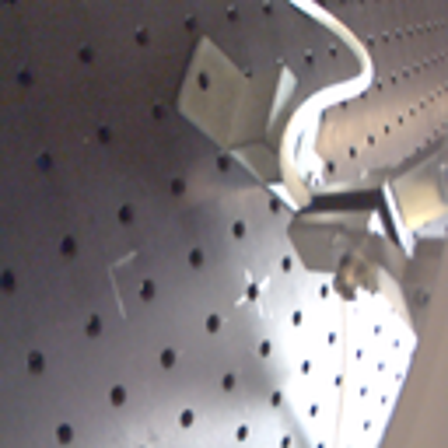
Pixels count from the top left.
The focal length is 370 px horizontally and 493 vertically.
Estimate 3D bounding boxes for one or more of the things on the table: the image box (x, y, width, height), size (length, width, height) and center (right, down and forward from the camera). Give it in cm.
- silver metal bracket: [178, 38, 120, 168], [6.6, 2.9, 2.9], [1.6, -3.5, 15.8] cm

